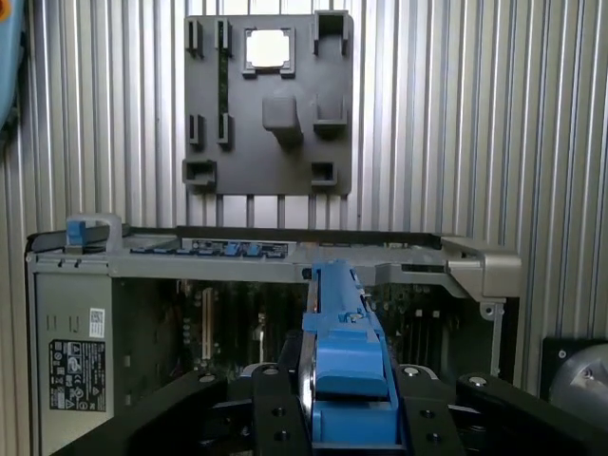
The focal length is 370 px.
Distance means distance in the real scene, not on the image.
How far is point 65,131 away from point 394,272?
44.4 centimetres

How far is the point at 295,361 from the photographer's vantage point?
11.3 cm

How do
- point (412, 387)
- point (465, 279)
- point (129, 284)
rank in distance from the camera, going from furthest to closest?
1. point (129, 284)
2. point (465, 279)
3. point (412, 387)

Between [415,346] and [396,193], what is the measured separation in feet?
0.630

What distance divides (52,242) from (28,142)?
0.228m

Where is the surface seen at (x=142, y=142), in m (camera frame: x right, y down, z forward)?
(-0.207, -0.111, 0.469)

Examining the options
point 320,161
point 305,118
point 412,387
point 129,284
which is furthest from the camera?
point 305,118

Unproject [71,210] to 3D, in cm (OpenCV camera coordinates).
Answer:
(-30.3, -2.6, 47.7)

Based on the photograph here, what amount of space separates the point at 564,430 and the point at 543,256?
0.459 metres

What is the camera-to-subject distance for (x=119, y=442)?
0.074 m

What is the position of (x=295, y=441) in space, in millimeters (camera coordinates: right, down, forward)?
(-2, 43, 75)

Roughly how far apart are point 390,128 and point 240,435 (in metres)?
0.423

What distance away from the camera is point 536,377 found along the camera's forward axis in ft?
1.586

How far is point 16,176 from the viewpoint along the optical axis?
18.78 inches

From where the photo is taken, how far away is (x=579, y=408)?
0.442m

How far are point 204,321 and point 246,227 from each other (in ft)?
0.418

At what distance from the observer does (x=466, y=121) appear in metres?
0.456

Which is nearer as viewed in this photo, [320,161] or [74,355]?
[74,355]

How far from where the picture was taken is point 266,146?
0.459 meters

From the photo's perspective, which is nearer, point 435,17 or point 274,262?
point 274,262

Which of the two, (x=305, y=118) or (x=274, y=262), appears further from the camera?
(x=305, y=118)

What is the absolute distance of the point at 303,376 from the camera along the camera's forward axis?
10.5 centimetres

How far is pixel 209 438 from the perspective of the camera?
0.095 m
